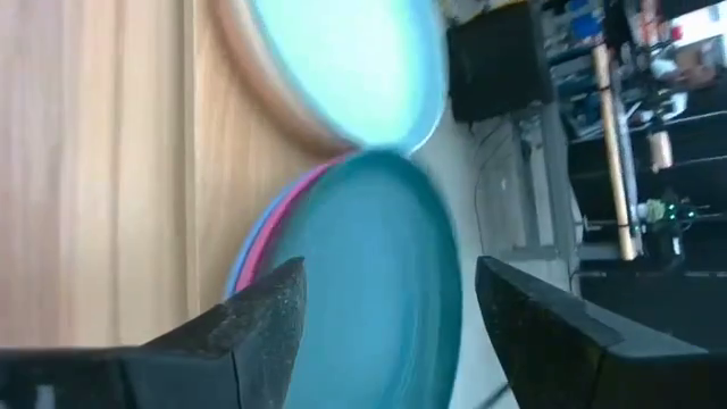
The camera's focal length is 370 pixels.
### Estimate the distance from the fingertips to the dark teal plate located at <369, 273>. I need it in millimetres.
118 mm.

